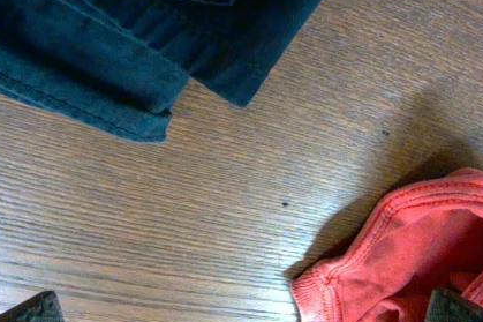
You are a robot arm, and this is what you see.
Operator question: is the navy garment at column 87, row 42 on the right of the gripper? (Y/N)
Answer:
N
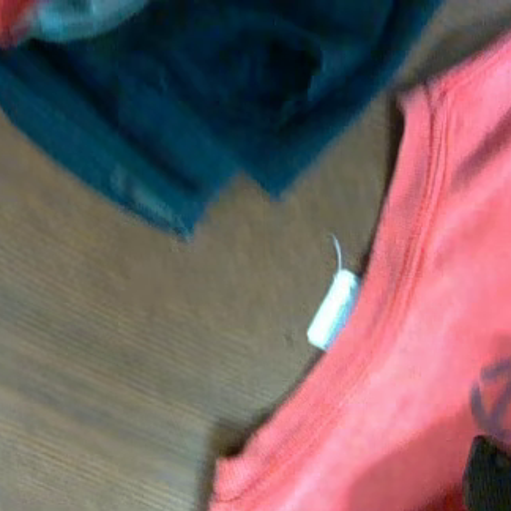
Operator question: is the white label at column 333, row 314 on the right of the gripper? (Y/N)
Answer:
Y
